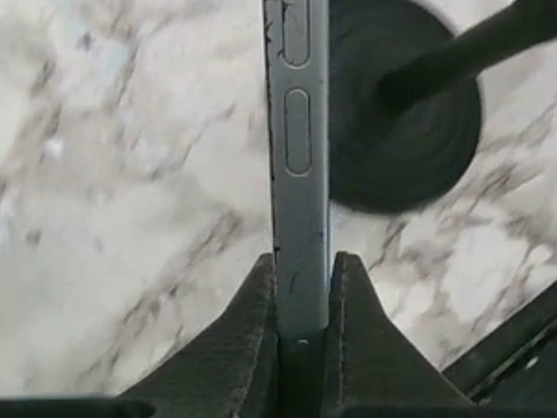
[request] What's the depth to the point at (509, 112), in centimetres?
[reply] 38.4 centimetres or so.
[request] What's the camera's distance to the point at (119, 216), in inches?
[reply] That's 12.2 inches.
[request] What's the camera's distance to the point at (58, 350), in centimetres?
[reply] The point at (58, 350) sits about 29.6 centimetres away.
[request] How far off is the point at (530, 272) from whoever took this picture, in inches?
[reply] 14.8 inches, roughly.
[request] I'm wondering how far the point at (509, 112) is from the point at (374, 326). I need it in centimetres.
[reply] Roughly 31.0 centimetres in a straight line.
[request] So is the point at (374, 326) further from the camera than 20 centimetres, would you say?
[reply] nope
